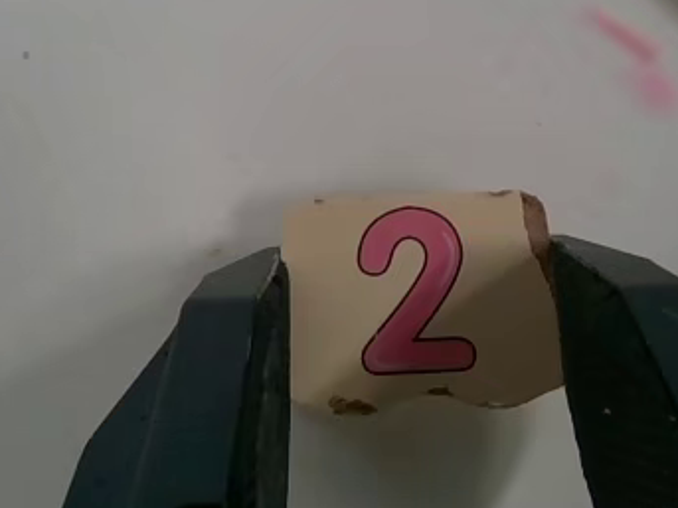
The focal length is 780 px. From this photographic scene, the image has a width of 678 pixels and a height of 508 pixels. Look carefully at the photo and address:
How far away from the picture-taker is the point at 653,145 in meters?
0.12

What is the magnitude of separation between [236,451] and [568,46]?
0.10 meters

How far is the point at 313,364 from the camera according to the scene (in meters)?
0.10

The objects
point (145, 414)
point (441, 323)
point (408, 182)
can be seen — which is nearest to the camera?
point (145, 414)

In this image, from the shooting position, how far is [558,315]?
0.318 feet

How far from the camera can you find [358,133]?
0.393ft

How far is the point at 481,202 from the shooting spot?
0.324 ft

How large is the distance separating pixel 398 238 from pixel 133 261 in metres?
0.04

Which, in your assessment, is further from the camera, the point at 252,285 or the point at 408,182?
the point at 408,182

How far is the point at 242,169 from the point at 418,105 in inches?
1.17

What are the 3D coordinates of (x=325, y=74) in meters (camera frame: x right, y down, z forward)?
(-0.002, -0.029, 0.122)

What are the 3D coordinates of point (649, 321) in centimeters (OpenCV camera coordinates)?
(2.9, 0.6, 7.4)

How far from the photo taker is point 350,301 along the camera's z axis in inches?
3.81

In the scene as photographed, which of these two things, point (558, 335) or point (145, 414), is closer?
point (145, 414)

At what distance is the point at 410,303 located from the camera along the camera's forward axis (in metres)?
0.10

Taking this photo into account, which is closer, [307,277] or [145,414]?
[145,414]

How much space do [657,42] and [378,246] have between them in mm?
69

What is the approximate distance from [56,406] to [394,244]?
48 mm

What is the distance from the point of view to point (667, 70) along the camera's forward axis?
5.07 inches

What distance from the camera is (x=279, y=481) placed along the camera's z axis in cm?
8.4

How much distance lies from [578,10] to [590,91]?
0.054 ft

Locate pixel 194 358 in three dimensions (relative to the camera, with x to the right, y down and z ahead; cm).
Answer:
(-1.3, 0.9, 7.2)

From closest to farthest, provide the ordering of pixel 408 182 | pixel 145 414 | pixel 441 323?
pixel 145 414, pixel 441 323, pixel 408 182
